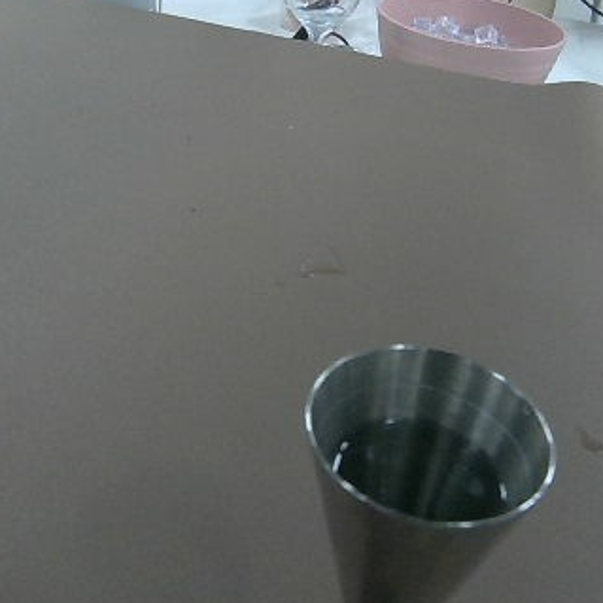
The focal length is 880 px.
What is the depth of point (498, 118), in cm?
64.2
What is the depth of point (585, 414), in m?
0.356
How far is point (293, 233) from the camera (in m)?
0.456
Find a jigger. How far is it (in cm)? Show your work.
Location: (433, 454)
Edges: (411, 346), (459, 583)
Apparent size = √((459 - 411)² + (583 - 346)²) = 242 px
Physical size ≈ 4.6 cm
Depth = focal length · physical size / apparent size = 880 · 4.6 / 242 = 16.7 cm
